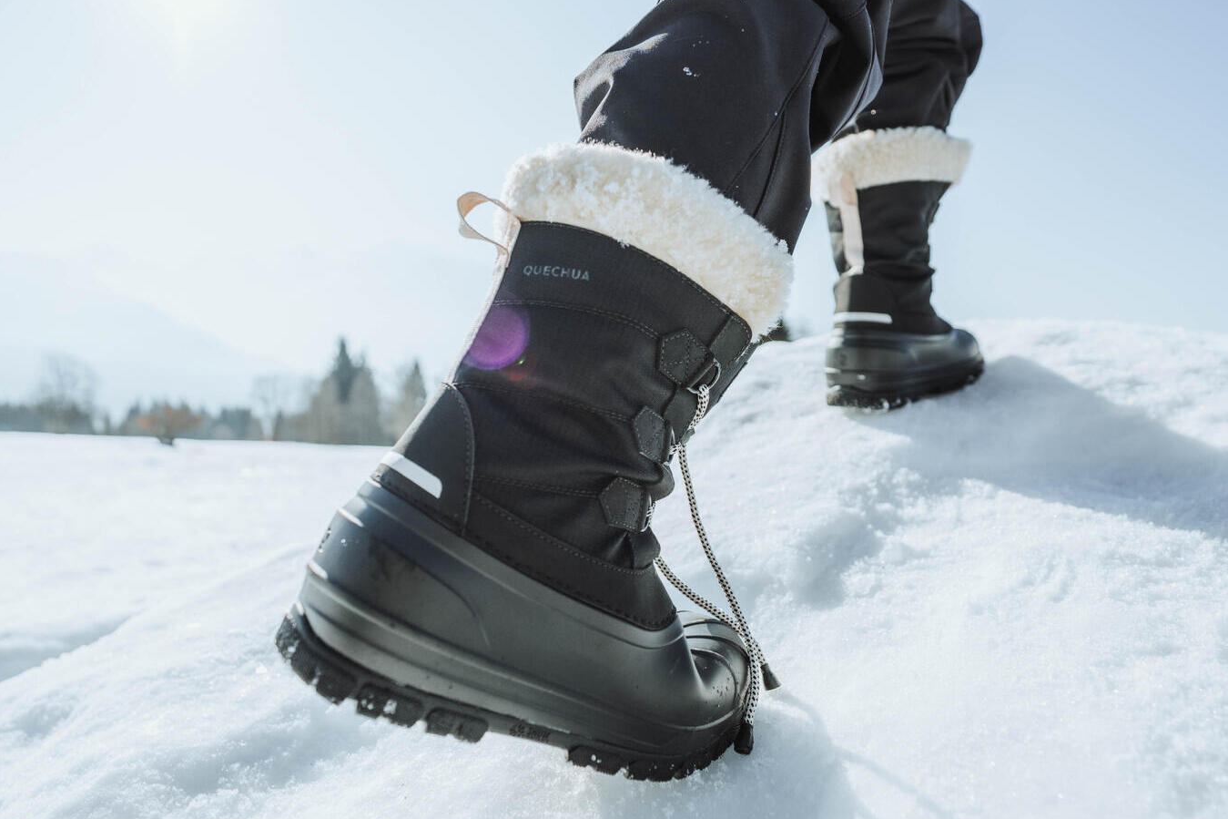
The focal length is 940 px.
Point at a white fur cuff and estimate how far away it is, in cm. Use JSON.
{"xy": [656, 219], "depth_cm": 49.2}
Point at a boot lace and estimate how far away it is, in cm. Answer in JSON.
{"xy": [733, 603], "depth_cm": 56.8}
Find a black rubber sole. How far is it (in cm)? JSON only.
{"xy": [456, 712], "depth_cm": 46.9}
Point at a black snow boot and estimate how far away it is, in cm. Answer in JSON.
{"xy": [556, 488], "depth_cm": 50.2}
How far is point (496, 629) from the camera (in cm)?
47.5
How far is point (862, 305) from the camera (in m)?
1.063
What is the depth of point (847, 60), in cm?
60.8
